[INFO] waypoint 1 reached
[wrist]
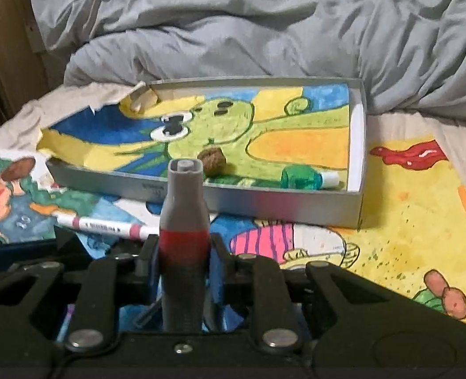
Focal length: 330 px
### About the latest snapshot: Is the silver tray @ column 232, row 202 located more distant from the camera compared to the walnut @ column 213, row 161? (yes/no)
No.

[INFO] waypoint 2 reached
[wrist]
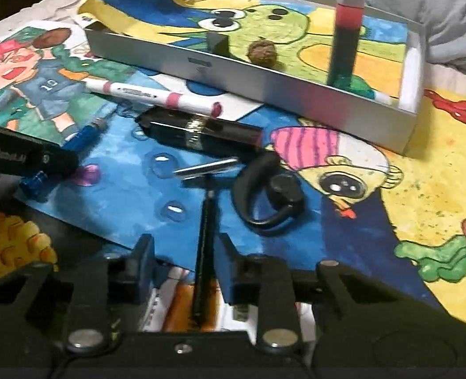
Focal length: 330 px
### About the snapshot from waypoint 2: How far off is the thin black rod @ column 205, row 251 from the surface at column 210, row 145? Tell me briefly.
Approximately 7.8 centimetres.

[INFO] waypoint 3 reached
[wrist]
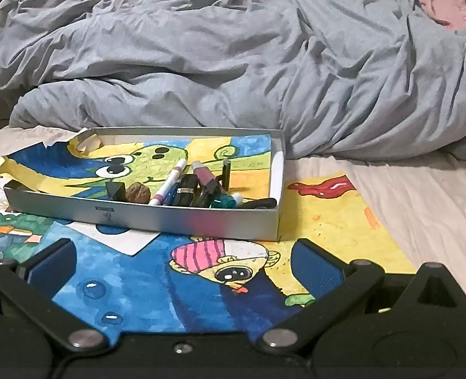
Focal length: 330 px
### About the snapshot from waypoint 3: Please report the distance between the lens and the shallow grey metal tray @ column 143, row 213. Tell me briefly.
It's about 30.7 centimetres away.

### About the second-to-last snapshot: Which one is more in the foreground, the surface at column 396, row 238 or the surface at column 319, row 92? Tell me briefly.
The nearer one is the surface at column 396, row 238.

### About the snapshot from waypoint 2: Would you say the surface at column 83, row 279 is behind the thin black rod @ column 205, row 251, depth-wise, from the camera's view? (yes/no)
No.

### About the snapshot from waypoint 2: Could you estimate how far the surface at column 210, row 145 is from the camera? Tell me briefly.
I'd say 20.6 centimetres.

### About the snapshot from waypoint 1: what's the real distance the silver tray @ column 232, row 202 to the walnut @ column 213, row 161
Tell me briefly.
My estimate is 8.1 centimetres.

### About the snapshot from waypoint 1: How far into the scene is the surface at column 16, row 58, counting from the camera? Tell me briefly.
105.1 centimetres, roughly.

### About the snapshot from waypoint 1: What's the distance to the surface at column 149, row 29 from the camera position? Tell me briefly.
That's 58.4 centimetres.

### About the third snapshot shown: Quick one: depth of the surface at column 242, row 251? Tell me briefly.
28.5 centimetres from the camera.

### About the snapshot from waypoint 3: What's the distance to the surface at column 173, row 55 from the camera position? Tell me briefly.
The surface at column 173, row 55 sits about 57.6 centimetres away.

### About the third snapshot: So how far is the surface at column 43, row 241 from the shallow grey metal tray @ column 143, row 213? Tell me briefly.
Roughly 11.7 centimetres in a straight line.

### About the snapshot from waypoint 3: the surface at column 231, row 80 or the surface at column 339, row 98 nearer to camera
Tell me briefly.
The surface at column 339, row 98.

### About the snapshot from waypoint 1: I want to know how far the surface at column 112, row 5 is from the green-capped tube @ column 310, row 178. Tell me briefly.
approx 61.0 centimetres

